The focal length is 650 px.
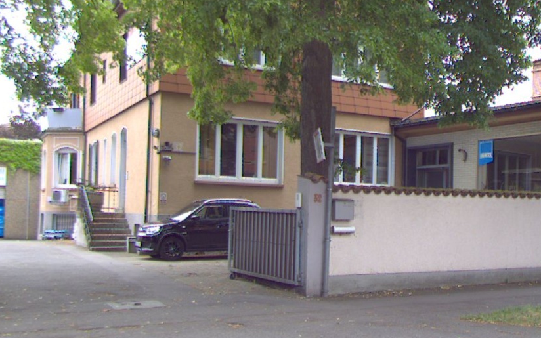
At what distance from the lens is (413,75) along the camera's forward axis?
28.8 ft

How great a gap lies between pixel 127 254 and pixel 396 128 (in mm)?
10551

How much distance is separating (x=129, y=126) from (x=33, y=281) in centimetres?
1130

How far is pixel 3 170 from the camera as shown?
3977 centimetres

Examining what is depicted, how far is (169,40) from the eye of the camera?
12090mm

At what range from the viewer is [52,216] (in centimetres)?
3134

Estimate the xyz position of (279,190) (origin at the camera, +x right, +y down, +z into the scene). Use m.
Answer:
(0.31, 0.64, 20.55)

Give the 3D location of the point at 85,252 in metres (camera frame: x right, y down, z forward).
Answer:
(-4.71, 2.07, 17.17)

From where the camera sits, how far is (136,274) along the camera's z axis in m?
12.3

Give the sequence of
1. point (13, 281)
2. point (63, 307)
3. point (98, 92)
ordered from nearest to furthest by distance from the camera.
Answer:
1. point (63, 307)
2. point (13, 281)
3. point (98, 92)

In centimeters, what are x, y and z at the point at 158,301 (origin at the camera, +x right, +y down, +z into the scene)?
(-154, 179, 917)

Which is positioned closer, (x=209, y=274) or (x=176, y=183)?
(x=209, y=274)

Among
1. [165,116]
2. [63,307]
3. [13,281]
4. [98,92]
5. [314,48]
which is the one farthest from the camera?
[98,92]

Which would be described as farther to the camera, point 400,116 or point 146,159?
point 400,116

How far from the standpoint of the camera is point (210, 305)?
29.6ft

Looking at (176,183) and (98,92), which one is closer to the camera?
(176,183)

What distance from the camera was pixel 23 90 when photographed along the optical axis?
1368cm

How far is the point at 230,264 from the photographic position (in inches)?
494

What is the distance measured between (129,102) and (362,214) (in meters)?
13.0

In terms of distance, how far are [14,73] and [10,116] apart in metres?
41.8

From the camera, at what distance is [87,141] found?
94.5 ft

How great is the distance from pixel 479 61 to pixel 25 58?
9.38 m

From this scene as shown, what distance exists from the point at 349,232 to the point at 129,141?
12.8 metres
